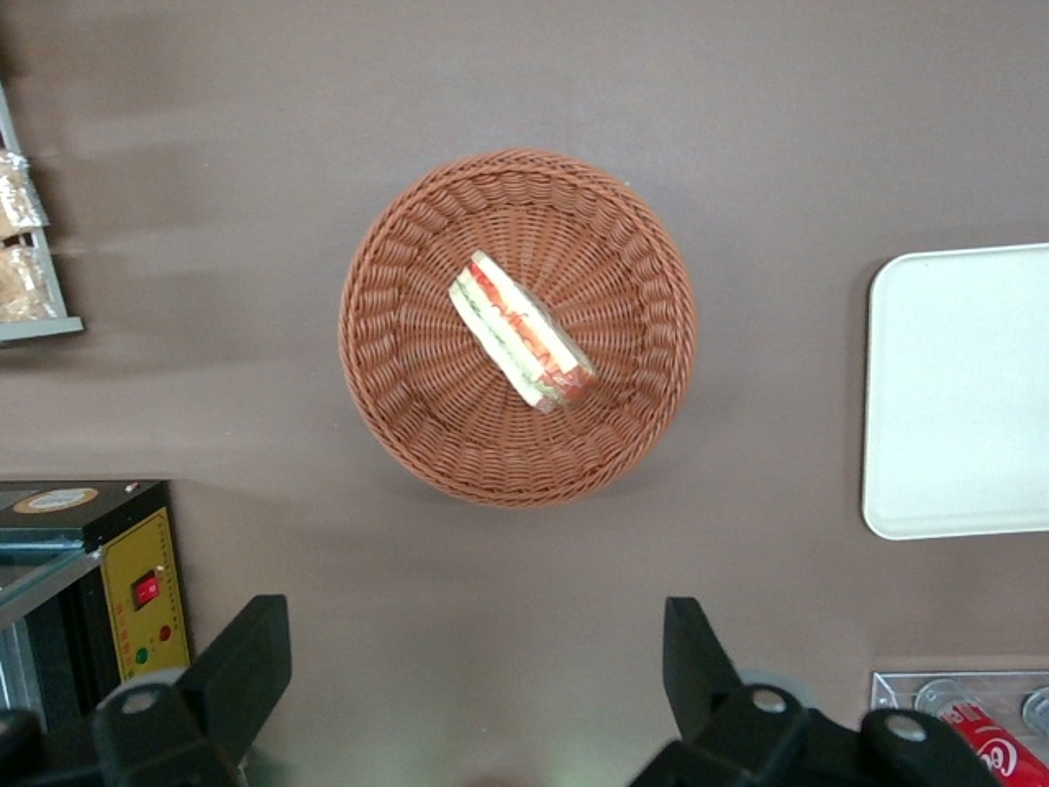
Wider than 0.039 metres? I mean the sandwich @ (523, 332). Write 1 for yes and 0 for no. 1
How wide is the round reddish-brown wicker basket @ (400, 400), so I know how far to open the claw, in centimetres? Around 29.3 centimetres.
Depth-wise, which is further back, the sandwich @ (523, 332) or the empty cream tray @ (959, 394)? The empty cream tray.
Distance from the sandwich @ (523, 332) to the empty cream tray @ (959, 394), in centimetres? Around 41.5 centimetres.
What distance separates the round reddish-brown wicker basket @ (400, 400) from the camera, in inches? Around 22.3 inches.
